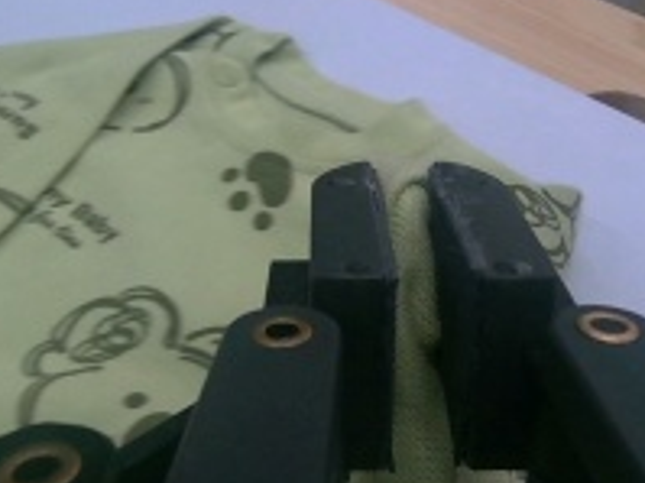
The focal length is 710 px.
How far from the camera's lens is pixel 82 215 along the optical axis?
0.240 metres

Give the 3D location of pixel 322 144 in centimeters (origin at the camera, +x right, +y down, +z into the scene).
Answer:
(0.0, -3.6, 25.9)

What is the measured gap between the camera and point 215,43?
0.288m

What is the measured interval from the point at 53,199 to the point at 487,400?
199 mm

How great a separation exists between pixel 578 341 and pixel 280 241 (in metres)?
0.164

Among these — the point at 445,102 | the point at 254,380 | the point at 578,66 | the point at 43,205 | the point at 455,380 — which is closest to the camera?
the point at 254,380

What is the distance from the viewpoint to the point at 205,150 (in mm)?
257

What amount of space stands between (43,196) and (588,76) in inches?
9.63

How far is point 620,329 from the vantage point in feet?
0.250

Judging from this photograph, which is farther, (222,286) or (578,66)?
(578,66)

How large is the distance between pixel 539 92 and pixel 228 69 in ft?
0.421

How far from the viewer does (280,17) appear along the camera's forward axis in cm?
31.7

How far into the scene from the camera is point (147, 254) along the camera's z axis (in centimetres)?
22.9

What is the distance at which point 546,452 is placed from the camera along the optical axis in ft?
0.260

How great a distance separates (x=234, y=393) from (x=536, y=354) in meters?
0.035

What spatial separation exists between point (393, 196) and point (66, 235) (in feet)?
0.504

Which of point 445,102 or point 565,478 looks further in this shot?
point 445,102

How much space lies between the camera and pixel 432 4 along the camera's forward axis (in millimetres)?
359

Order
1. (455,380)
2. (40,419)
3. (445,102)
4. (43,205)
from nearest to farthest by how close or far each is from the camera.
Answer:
(455,380) < (40,419) < (43,205) < (445,102)

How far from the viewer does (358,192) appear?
105 mm

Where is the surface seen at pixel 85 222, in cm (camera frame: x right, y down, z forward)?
(-7.9, -0.7, 23.9)

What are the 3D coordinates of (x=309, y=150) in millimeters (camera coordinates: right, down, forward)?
(-4, -33, 256)

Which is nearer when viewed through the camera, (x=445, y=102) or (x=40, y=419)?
(x=40, y=419)
